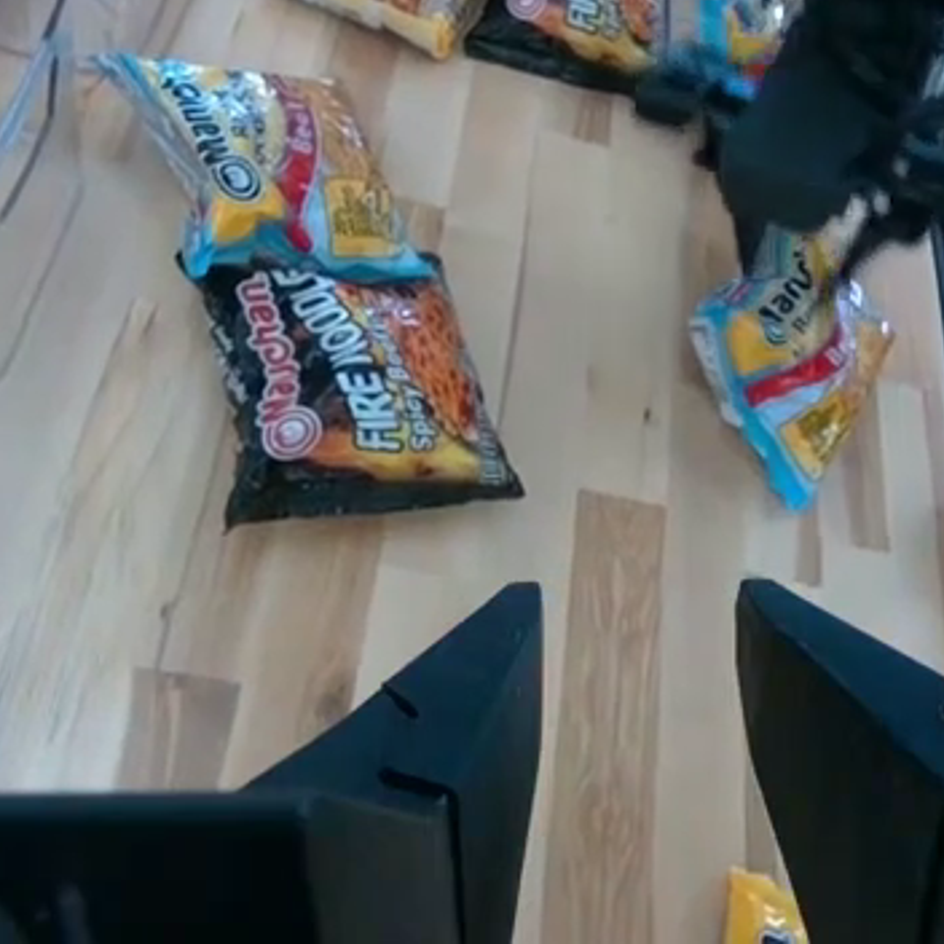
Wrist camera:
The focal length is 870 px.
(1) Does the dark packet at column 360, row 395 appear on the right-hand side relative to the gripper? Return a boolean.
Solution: false
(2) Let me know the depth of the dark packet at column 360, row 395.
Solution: Depth: 35.3cm.
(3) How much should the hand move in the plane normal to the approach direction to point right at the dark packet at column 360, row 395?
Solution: Shift 9.1cm left and 3.7cm down.
